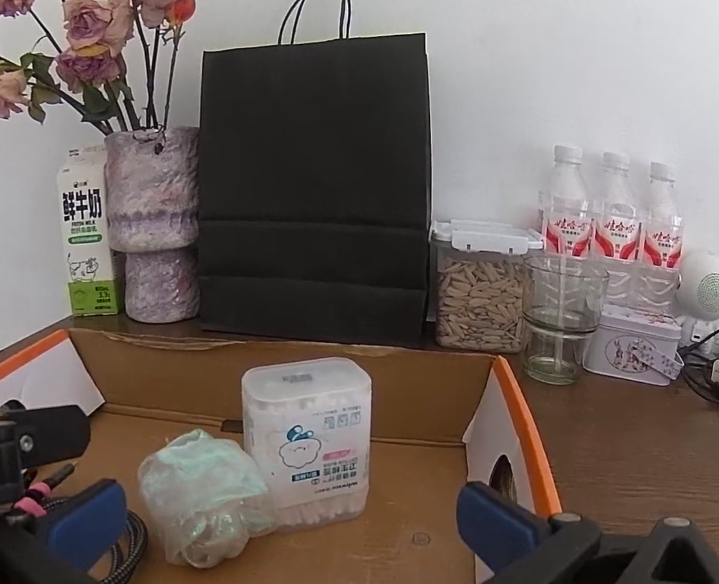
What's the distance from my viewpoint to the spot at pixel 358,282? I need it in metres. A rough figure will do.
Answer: 0.52
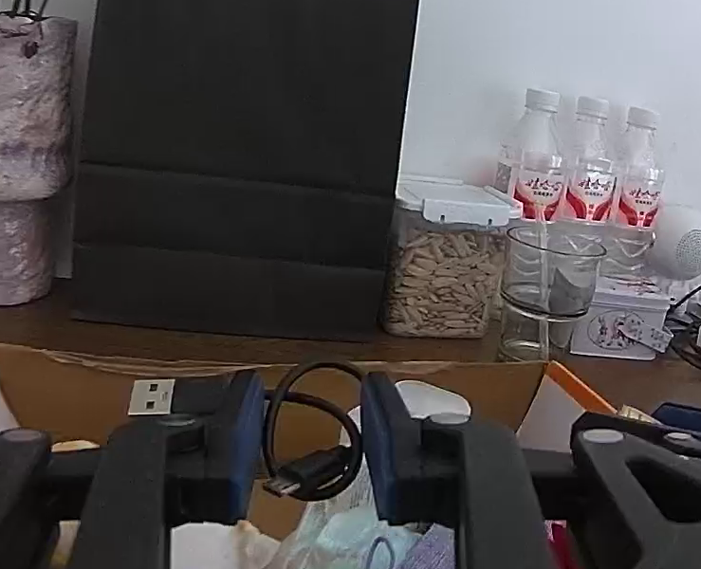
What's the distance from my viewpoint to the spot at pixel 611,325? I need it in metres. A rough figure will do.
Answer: 0.61
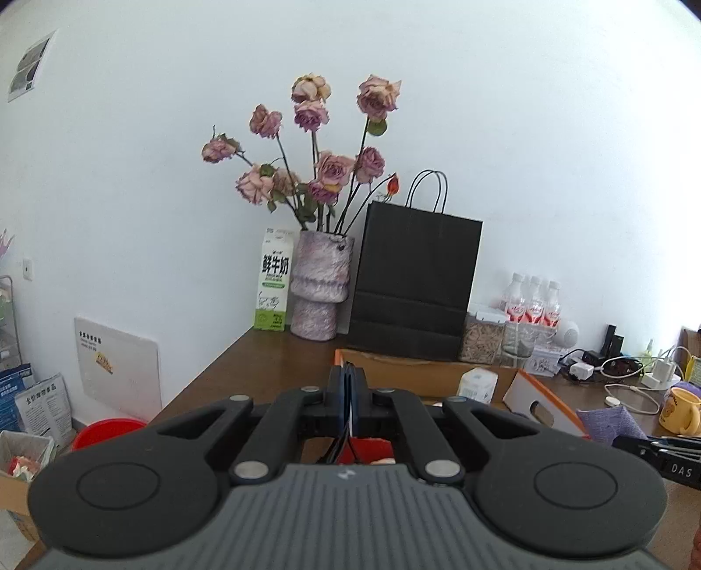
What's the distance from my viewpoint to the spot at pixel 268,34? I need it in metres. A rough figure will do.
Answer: 0.70
